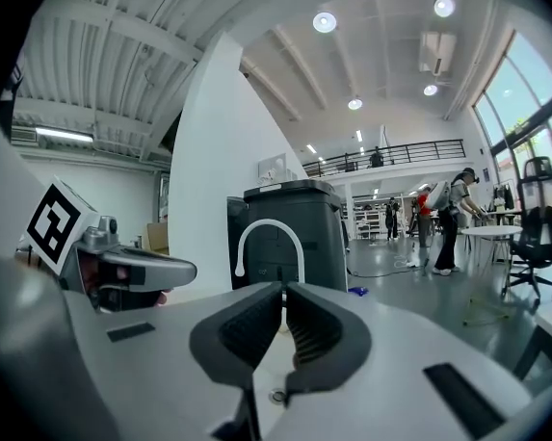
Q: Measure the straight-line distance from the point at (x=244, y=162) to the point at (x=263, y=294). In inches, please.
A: 89.7 in
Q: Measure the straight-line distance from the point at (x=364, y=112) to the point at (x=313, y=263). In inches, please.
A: 242.2 in
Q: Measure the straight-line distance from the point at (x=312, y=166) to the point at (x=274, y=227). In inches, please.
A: 238.5 in
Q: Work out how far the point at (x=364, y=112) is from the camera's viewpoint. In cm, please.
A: 398.8 cm
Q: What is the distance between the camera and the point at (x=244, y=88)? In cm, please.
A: 212.2 cm
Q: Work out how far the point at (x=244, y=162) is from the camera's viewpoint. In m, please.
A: 2.110 m
